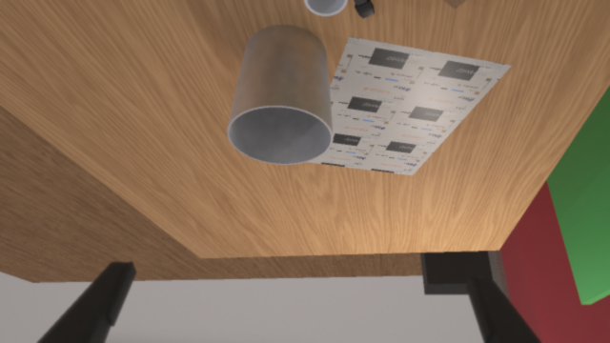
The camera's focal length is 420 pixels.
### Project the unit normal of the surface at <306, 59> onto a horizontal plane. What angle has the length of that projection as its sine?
Approx. 86°.

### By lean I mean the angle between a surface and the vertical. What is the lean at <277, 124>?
Approx. 4°.

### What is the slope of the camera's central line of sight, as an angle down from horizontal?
Approx. 29°.

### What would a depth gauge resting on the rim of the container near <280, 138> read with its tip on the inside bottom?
Approx. 119 millimeters.

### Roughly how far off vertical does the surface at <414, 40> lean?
Approx. 90°.

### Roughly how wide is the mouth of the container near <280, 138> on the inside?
Approx. 111 millimeters.

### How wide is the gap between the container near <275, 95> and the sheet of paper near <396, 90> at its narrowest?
Approx. 16 millimeters.

